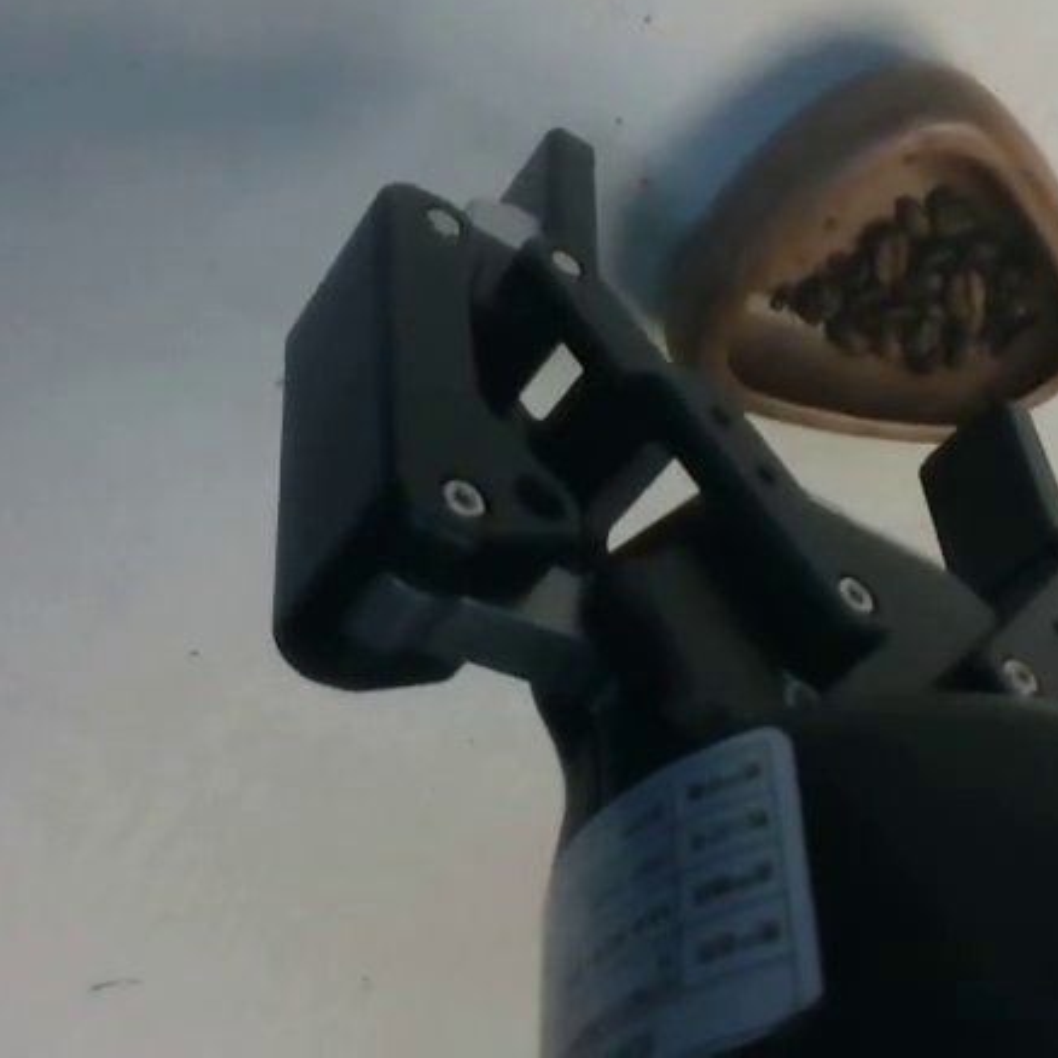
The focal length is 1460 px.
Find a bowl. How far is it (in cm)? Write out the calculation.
Position in the image: (890, 278)
Endpoints: (767, 414), (1035, 145)
Apparent span = sqrt((1035 - 767)**2 + (414 - 145)**2) = 380 px
Physical span ~ 7.1 cm
Distance = focal length * physical span / apparent span = 1460 * 7.1 / 380 = 27.3 cm
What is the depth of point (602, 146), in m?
0.275
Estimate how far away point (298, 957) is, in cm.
46.9
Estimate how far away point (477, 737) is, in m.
0.402
